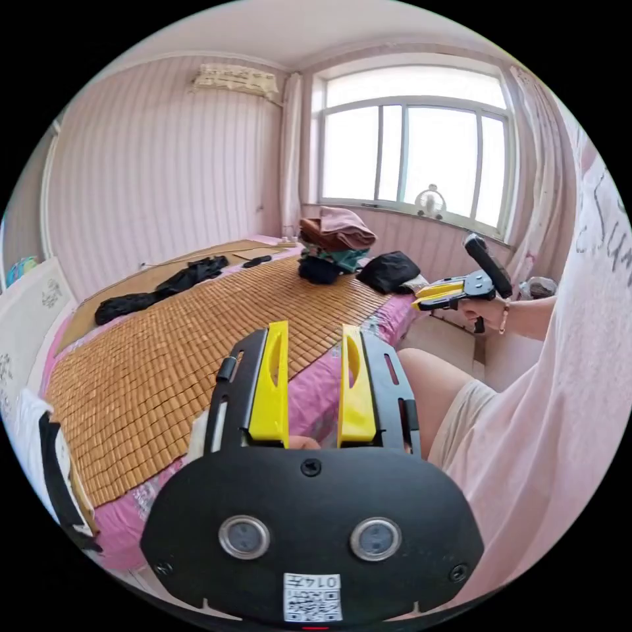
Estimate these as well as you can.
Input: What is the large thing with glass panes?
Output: A window
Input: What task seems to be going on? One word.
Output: Folding
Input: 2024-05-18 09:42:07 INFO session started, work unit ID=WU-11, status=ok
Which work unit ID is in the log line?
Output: The work unit ID in the log line is WU-11.
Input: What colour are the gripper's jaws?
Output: Bright yellow
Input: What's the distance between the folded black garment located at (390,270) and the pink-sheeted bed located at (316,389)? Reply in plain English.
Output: Measured in 3D, the distance from the folded black garment located at (390,270) to the pink-sheeted bed located at (316,389) is 85.1 cm.
